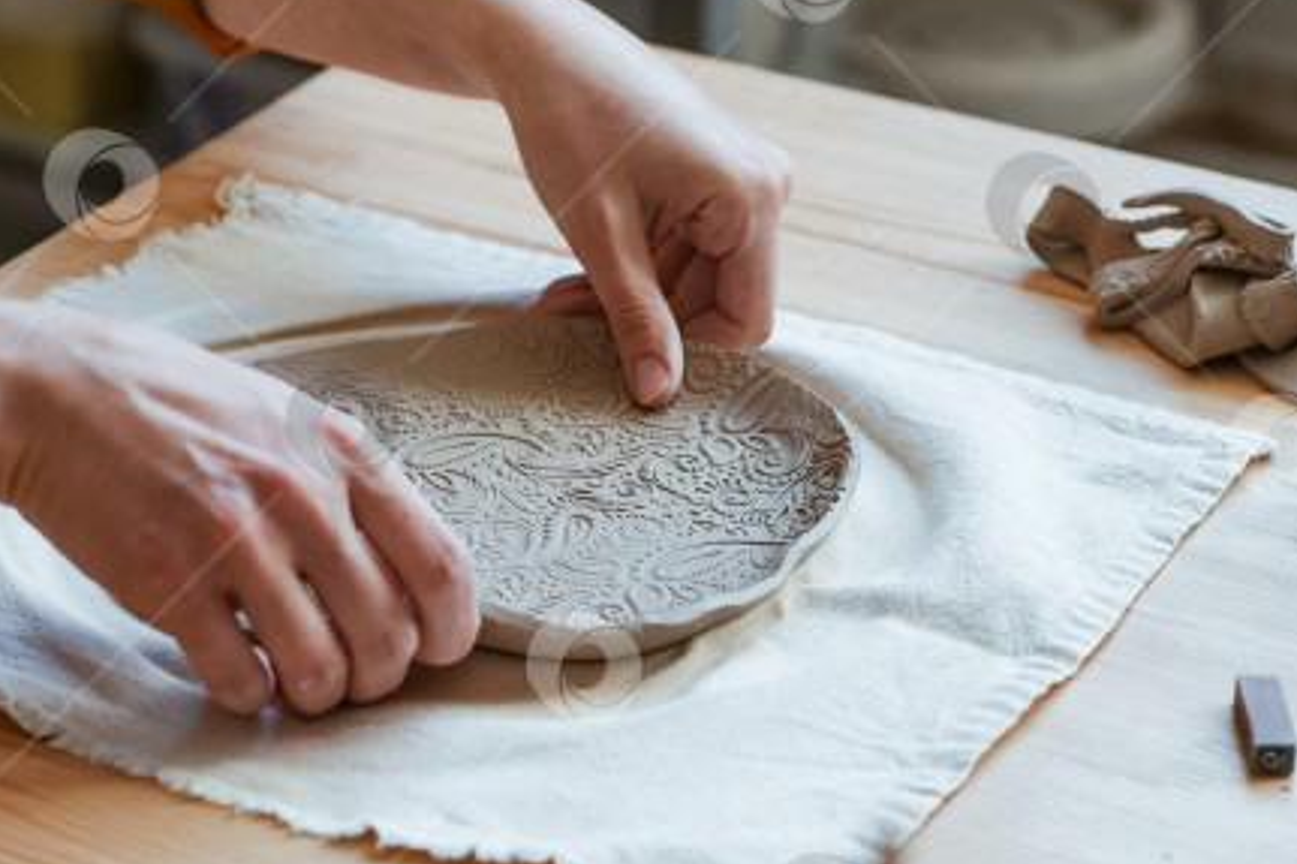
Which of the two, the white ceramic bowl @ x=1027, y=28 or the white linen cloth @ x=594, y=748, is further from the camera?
white ceramic bowl

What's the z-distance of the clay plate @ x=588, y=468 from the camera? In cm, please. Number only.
114.0

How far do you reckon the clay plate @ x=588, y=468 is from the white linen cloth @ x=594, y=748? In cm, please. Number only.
14.7

